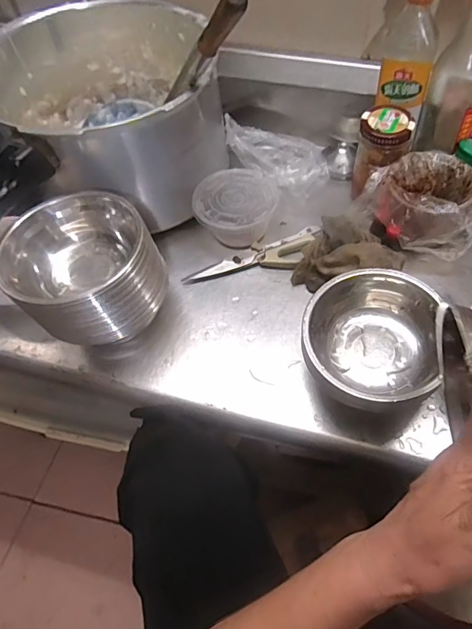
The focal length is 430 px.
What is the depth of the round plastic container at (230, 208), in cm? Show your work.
Edge pixels: (192, 203), (279, 203)
Actual span ≈ 11.8 cm
Span in pixels = 279 - 192 = 87 px
Distance = focal length * actual span / span in pixels = 430 * 11.8 / 87 = 58.3 cm
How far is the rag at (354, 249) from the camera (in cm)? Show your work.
Edge pixels: (291, 284), (403, 255)
Actual span ≈ 14.6 cm
Span in pixels = sqrt((403 - 291)^2 + (284 - 255)^2) = 116 px
Distance = focal length * actual span / span in pixels = 430 * 14.6 / 116 = 54.1 cm
